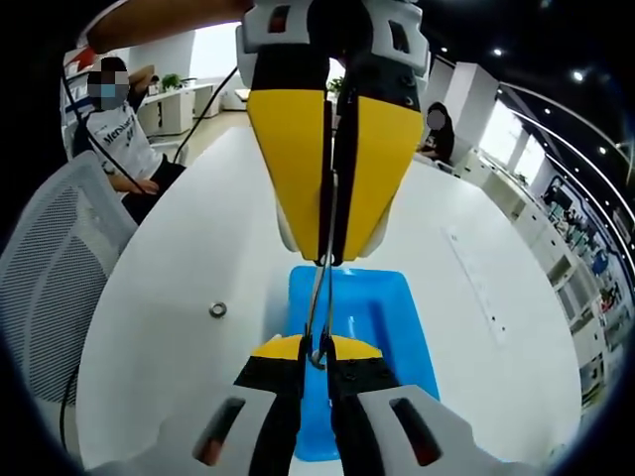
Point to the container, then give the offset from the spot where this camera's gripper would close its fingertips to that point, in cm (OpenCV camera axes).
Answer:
(382, 322), offset (6.7, 3.1, 9.6)

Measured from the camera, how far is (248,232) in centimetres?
28.4

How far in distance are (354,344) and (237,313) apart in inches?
5.90

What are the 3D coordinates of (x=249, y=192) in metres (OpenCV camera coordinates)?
(-0.126, -0.087, 0.351)

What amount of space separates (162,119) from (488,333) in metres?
3.951

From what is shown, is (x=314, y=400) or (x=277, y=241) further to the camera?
(x=277, y=241)

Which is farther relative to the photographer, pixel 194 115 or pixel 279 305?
pixel 194 115

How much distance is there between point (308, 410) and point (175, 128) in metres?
3.642

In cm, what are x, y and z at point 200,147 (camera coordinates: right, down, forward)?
(-146.6, -116.2, 208.0)

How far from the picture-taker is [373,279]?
0.212 meters

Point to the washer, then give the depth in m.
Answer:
(217,308), 0.195 m

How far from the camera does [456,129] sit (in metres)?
2.899

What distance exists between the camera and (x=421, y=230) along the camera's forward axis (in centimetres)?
38.5

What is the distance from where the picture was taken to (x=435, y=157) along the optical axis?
5.876 feet

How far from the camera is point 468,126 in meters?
2.802

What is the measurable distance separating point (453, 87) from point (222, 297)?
479.8 centimetres

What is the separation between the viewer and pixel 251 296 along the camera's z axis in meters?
0.217

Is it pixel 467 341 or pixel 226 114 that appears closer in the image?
pixel 467 341

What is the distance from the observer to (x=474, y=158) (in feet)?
7.994
